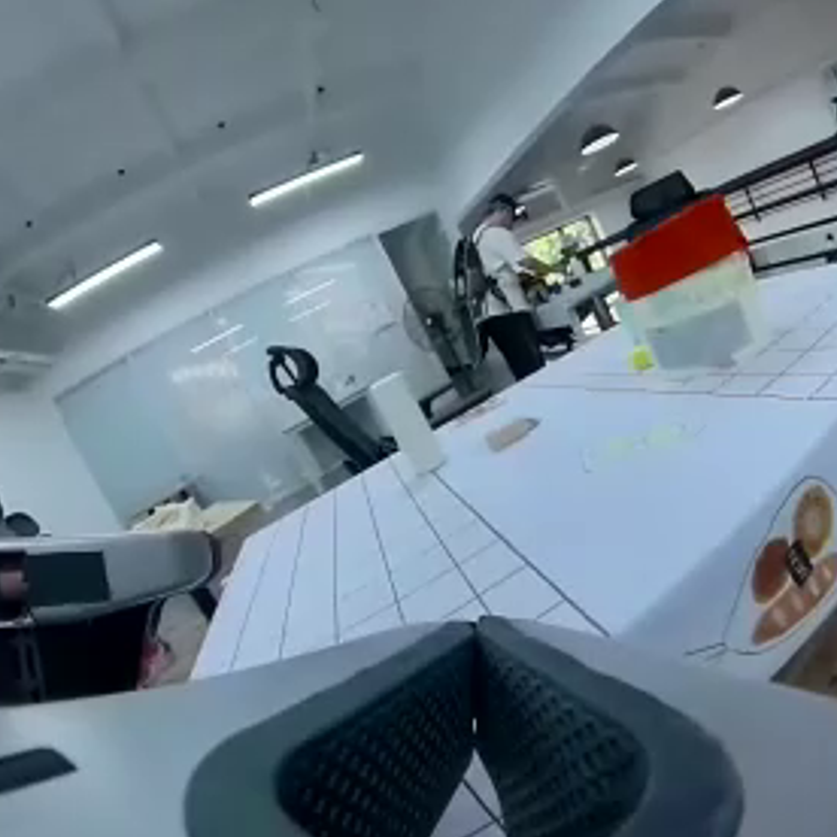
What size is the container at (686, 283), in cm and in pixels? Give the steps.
True size: about 17.5 cm
Edges: (625, 299), (753, 274)
Size in pixels = sqrt((753 - 625)^2 + (299 - 274)^2) = 130 px
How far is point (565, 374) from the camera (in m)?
0.974
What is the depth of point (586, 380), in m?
0.846
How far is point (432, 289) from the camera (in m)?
5.549
